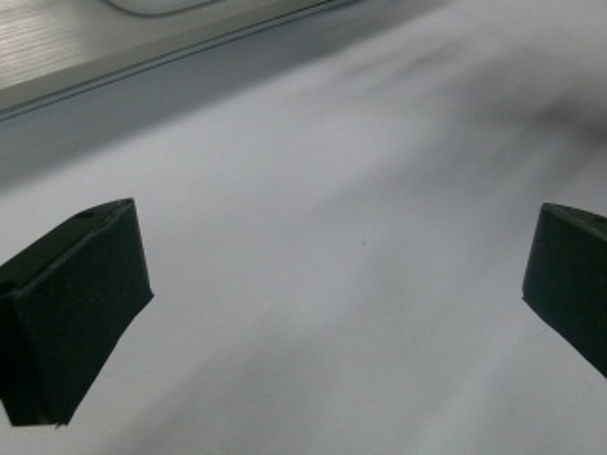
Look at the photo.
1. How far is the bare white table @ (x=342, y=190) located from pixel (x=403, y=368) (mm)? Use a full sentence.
The straight-line distance between the bare white table @ (x=342, y=190) and pixel (x=403, y=368) is 82 mm.
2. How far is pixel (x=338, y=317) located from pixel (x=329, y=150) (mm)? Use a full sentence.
The straight-line distance between pixel (x=338, y=317) and pixel (x=329, y=150) is 89 mm.
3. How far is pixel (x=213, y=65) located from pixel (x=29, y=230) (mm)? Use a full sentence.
The straight-line distance between pixel (x=213, y=65) and pixel (x=29, y=230) is 134 mm.
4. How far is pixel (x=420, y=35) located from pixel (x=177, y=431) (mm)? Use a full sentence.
The straight-line distance between pixel (x=420, y=35) and pixel (x=177, y=431) is 280 mm.
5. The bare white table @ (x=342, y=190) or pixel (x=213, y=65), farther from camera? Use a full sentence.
Of the bare white table @ (x=342, y=190) and pixel (x=213, y=65), the one with the larger depth is pixel (x=213, y=65).
